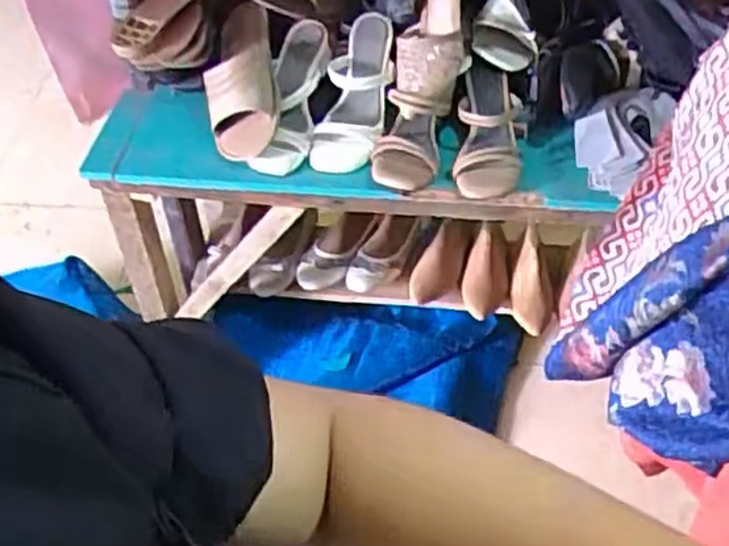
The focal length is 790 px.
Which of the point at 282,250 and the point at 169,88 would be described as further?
the point at 282,250

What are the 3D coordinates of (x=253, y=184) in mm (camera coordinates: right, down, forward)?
(-149, -118, 1091)

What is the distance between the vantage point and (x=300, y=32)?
1140 millimetres

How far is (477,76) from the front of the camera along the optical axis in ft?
3.545

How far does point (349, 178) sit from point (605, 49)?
0.394 m

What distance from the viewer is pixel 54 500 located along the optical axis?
214mm

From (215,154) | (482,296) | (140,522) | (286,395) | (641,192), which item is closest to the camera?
(140,522)

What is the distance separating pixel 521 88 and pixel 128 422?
0.953 m

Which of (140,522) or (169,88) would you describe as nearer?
(140,522)

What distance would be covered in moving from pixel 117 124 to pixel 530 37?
605mm

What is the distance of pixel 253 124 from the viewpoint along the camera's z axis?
106.8cm

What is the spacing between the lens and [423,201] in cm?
104.5

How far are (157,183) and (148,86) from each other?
0.186 metres

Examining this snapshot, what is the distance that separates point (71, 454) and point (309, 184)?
0.876m

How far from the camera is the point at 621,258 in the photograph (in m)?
0.906

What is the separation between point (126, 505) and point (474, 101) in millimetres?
945

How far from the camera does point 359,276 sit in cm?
142.8

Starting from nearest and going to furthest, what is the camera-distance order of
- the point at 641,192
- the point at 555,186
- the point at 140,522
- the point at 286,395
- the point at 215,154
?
the point at 140,522 < the point at 286,395 < the point at 641,192 < the point at 555,186 < the point at 215,154

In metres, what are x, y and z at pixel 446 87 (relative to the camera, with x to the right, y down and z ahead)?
(0.108, -0.238, 1.029)

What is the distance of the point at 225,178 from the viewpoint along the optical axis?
3.550 feet

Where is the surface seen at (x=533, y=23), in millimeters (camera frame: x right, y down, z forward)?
(248, -363, 1158)

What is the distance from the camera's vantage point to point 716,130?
0.720m

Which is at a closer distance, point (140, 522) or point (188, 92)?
point (140, 522)
